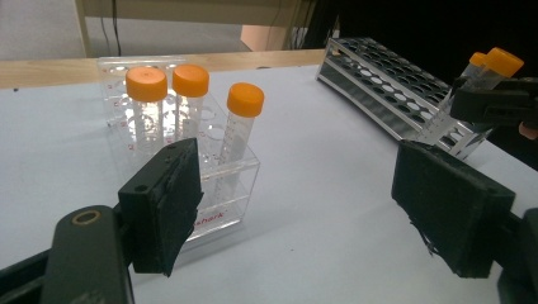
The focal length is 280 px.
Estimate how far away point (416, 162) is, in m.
0.088
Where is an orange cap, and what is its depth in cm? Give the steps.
Pixel: (190, 75)
Edge pixels: (173, 81), (208, 81)
Apparent size = 208 - 173 = 35 px
Actual size: about 2.0 cm
Depth = focal length * actual size / apparent size = 280 * 2.0 / 35 = 16.0 cm
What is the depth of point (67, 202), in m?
0.211
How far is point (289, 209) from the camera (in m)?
0.256
